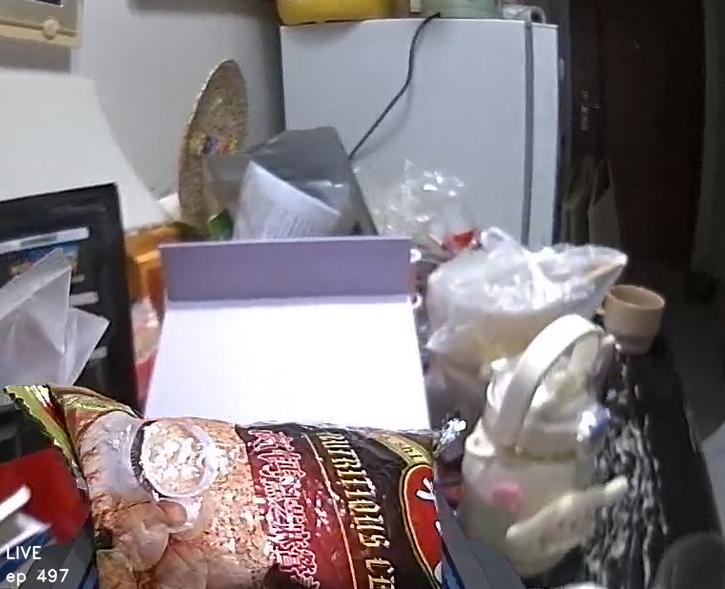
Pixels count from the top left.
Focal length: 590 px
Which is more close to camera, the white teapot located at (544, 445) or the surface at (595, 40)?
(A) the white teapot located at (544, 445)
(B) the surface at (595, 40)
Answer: A
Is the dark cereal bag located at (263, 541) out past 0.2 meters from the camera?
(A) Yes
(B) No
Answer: B
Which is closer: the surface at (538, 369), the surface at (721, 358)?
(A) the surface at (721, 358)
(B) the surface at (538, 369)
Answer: B
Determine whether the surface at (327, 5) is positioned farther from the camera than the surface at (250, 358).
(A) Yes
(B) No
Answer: A
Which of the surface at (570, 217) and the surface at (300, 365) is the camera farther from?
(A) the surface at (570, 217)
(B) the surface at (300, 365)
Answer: A
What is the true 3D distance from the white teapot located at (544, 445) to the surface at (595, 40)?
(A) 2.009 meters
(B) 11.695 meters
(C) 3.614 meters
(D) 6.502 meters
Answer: C
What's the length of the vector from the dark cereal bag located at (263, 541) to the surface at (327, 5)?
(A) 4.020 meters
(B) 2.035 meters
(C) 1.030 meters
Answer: C
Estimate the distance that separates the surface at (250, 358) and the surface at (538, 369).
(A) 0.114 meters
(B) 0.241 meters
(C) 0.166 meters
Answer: B
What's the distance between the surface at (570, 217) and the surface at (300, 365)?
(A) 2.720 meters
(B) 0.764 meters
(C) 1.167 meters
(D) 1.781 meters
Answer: B
